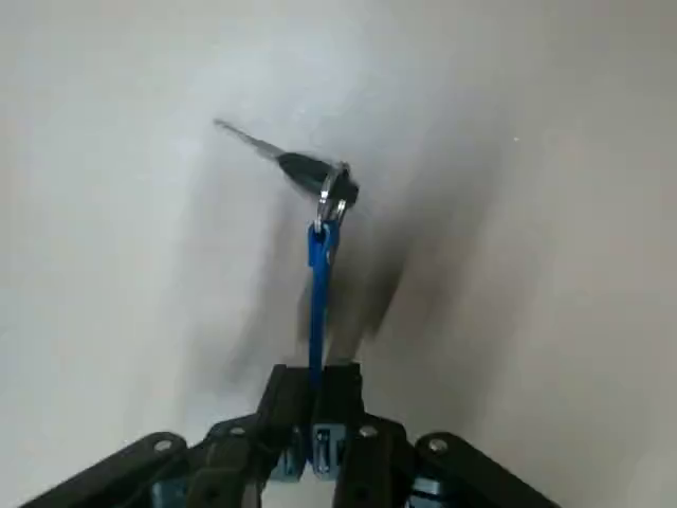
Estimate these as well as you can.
How far is point (637, 98) from where the picture was taken? 17.9 centimetres
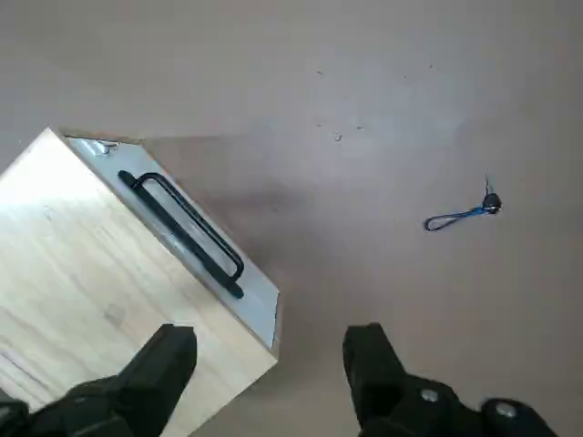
How far is point (22, 65) from where the picture was taken? 53.6 centimetres
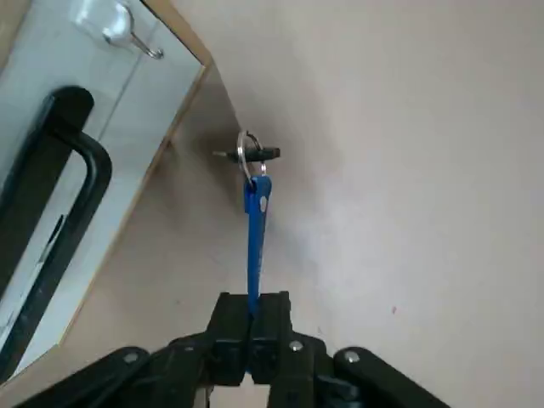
How far is point (410, 258) from where the picture was taken? 32.3 centimetres
